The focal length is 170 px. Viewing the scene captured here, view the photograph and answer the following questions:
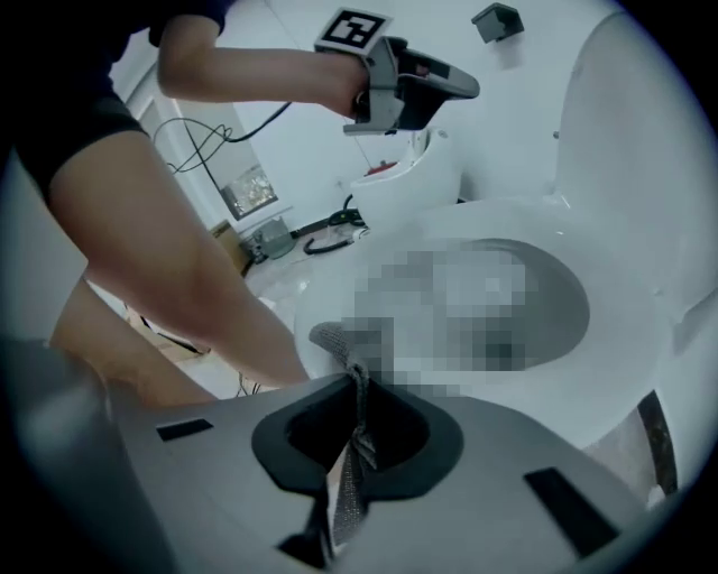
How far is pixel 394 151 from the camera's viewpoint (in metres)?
1.276

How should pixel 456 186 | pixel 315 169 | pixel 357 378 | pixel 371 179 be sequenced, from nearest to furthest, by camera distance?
pixel 357 378 < pixel 456 186 < pixel 371 179 < pixel 315 169

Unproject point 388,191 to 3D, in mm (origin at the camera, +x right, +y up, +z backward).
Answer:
(137, 523, -840)

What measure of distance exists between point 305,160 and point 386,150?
0.756 m

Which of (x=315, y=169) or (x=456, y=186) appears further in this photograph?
(x=315, y=169)

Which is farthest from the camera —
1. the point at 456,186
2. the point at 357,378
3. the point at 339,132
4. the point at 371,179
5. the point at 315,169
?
the point at 315,169

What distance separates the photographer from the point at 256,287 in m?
1.290

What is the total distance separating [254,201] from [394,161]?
1.600 meters

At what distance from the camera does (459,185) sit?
81.4cm

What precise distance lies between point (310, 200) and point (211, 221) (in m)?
1.373

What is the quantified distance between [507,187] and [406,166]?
61.6cm

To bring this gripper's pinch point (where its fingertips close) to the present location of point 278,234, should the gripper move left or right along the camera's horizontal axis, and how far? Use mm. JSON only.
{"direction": "left", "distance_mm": 832}

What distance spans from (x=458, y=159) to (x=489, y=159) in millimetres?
217

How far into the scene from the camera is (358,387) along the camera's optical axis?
0.306 ft

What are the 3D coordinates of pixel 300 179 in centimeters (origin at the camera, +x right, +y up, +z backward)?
(-62.0, 106.8, -145.9)

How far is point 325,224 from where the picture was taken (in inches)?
67.48

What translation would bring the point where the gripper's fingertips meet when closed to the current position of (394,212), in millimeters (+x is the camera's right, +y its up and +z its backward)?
(186, 491, -821)

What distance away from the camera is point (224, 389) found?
2.127ft

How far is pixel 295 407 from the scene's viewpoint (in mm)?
63

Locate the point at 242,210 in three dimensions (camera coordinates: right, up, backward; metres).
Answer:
(-1.466, 0.955, -1.722)

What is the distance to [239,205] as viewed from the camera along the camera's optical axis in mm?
1696

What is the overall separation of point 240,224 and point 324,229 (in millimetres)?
1055

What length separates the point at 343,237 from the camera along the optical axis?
144.5 cm

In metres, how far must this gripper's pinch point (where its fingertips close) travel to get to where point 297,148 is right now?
1.892

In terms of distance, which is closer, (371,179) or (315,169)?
(371,179)

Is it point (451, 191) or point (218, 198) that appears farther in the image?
point (218, 198)
